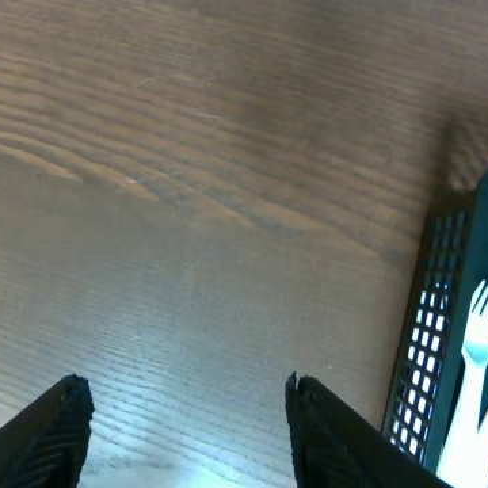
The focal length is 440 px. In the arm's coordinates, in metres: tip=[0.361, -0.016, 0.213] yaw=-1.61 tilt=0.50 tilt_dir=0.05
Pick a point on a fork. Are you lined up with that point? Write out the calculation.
Fork: pixel (485, 304)
Going straight down, the gripper lands at: (197, 303)
Error right in the image ≈ 0.199 m
Error up in the image ≈ 0.004 m
Image right, in the arm's axes = (cos(yaw), sin(yaw)) = (cos(-1.61), sin(-1.61)) = (-0.039, -0.999)
Image up, in the arm's axes = (-sin(yaw), cos(yaw)) = (0.999, -0.039)
Move = error right · image right + error up · image up = 0.199 · (-0.039, -0.999) + 0.004 · (0.999, -0.039) = (-0.004, -0.199) m
Goal = tip + move = (0.361, -0.016) + (-0.004, -0.199) = (0.357, -0.215) m
Length of the move = √((-0.004)² + (-0.199)²) = 0.199 m
Lined up (within 0.02 m)? 0.199 ≥ 0.02, so no
